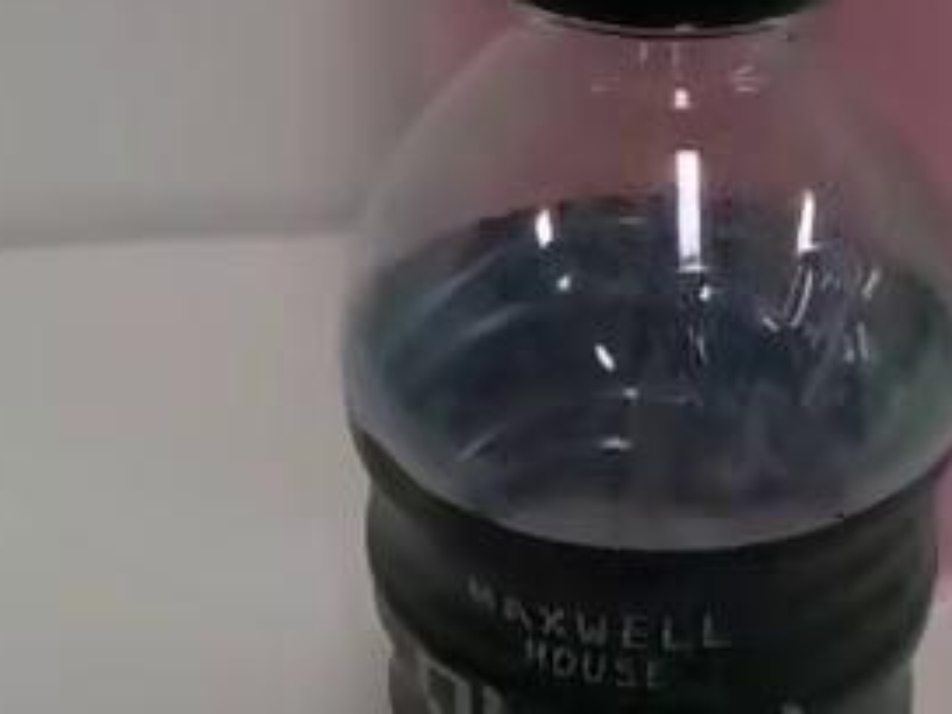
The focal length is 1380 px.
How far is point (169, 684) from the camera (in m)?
0.270
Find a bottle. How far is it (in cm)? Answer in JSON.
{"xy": [656, 400], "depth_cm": 12.3}
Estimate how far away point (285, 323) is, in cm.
37.9
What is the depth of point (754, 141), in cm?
12.5
